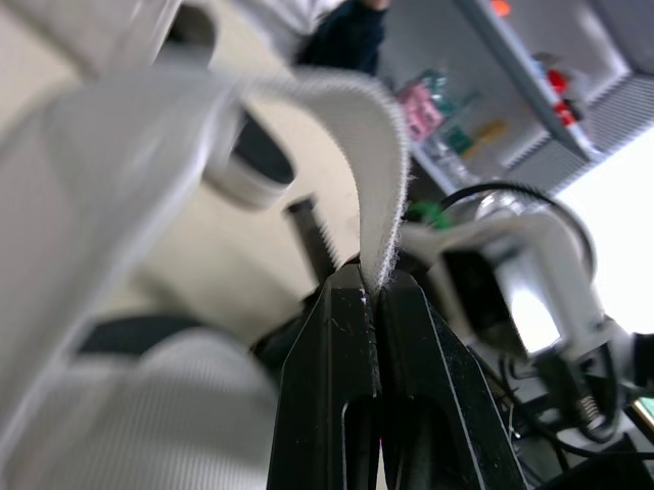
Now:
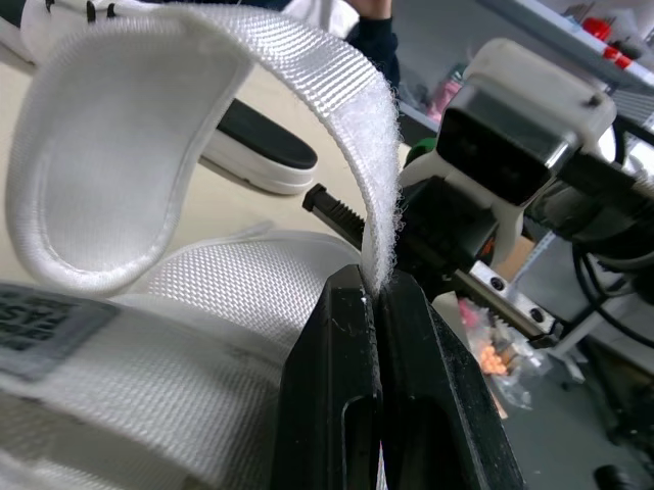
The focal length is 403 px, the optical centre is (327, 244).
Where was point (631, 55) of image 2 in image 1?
[574, 116]
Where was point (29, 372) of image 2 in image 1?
out of view
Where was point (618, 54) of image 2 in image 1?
[565, 112]
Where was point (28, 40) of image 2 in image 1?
out of view
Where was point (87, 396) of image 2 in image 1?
out of view
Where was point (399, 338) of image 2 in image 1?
on the gripper
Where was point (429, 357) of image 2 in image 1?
on the gripper
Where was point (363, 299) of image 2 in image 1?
on the gripper
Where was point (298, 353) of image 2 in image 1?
on the gripper
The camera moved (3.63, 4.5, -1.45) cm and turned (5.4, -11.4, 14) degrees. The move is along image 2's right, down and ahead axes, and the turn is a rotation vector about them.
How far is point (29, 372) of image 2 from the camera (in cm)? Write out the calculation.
In image 1: out of view, so can't triangulate
Depth ≈ 6.3 cm
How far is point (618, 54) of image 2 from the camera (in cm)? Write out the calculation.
In image 1: (565, 112)
Lens distortion: small
Without the rotation = (565, 112) rotated by (-5.4, 11.4, -14) degrees = (635, 68)
Shift in x = 635 - 618 = 17 px
Pixels from centre = 635 - 327 = 308 px
Depth = (focal length * move right - pixels from centre * move ahead) / shift = (403 * 3.63 - 308 * (-1.45)) / 17 = (1462.89 - (-446.6)) / 17 = 1909.49 / 17 = 112.3 cm
